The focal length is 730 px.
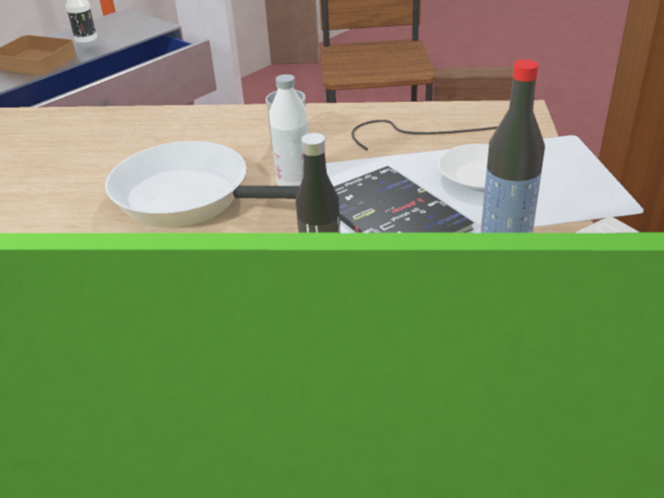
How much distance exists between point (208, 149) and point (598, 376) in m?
0.942

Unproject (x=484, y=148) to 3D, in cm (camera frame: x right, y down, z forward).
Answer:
(27.8, -18.2, 132.8)

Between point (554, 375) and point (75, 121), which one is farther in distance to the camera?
point (75, 121)

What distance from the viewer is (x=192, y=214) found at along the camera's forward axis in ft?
3.873

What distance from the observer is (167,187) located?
4.270 feet

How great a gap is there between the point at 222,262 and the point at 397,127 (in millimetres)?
1002

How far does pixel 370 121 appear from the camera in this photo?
147.1 centimetres

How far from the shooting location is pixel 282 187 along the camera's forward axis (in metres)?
1.174

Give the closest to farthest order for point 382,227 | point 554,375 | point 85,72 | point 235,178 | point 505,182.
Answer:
point 554,375, point 505,182, point 382,227, point 235,178, point 85,72

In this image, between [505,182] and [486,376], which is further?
[505,182]

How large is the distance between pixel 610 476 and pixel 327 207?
497 millimetres

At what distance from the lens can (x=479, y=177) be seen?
50.36 inches

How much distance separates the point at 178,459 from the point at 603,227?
0.526 meters

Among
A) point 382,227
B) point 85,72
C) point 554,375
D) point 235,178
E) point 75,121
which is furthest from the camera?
point 85,72

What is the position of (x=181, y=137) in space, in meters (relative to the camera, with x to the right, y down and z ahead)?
(-0.303, -0.224, 1.463)

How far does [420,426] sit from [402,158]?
818 mm

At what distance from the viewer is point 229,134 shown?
1465 millimetres

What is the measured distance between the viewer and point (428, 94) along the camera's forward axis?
9.326 ft

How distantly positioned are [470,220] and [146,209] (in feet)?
1.785

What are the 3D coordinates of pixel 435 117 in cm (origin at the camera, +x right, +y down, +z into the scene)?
(21.0, -26.8, 148.3)

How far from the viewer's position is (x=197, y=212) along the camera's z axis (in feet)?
3.867

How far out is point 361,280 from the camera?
510mm
